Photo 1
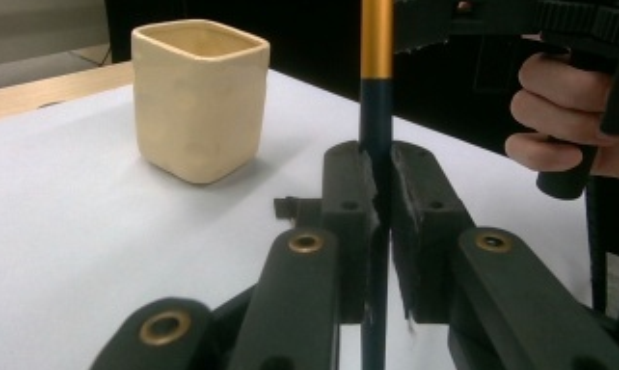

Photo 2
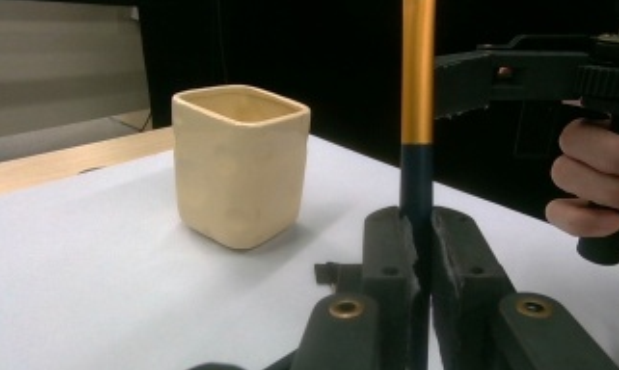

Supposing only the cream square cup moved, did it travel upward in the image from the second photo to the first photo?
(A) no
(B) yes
B
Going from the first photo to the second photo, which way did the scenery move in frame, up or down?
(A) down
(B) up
A
